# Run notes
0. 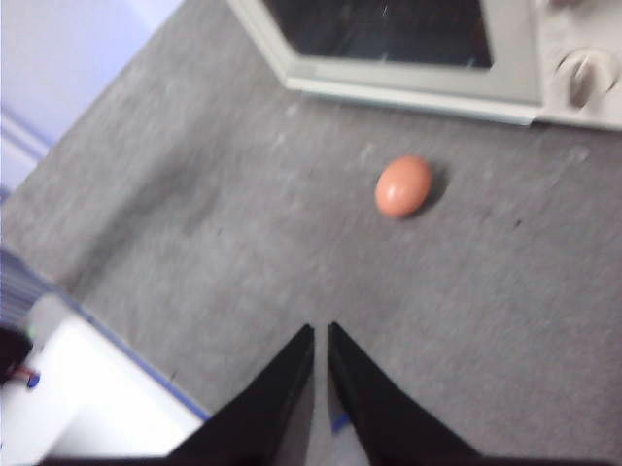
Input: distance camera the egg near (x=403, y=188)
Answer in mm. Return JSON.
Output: {"result_mm": 364}
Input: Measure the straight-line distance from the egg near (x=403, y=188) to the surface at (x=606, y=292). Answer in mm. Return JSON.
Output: {"result_mm": 160}
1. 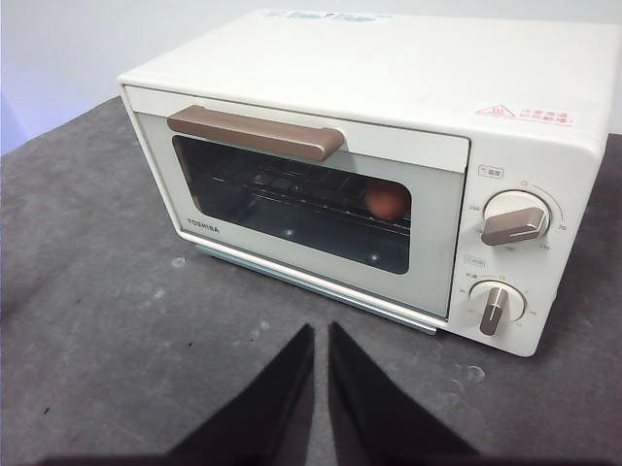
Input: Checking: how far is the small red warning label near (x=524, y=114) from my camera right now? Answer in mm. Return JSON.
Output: {"result_mm": 247}
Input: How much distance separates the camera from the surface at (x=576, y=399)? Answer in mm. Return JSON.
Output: {"result_mm": 326}
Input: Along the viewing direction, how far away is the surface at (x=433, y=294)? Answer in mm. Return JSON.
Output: {"result_mm": 339}
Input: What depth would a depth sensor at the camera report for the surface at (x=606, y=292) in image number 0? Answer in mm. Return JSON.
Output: {"result_mm": 293}
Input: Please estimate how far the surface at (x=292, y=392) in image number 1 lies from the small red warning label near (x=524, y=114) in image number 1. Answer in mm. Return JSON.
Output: {"result_mm": 225}
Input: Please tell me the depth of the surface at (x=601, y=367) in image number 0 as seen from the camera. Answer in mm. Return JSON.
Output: {"result_mm": 273}
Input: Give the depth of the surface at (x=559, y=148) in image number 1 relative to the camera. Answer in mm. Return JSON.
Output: {"result_mm": 225}
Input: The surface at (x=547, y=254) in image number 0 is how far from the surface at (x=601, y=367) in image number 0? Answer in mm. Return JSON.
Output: {"result_mm": 85}
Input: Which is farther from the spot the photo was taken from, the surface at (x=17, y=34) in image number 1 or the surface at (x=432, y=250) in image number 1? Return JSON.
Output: {"result": "surface at (x=17, y=34) in image number 1"}
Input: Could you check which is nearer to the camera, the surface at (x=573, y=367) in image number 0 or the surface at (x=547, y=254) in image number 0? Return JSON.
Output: {"result": "surface at (x=573, y=367) in image number 0"}
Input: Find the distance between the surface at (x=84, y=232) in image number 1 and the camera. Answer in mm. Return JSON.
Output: {"result_mm": 547}
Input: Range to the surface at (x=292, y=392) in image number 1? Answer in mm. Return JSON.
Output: {"result_mm": 83}
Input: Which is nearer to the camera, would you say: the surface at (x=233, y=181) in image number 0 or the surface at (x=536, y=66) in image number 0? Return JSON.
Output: {"result": "surface at (x=536, y=66) in image number 0"}
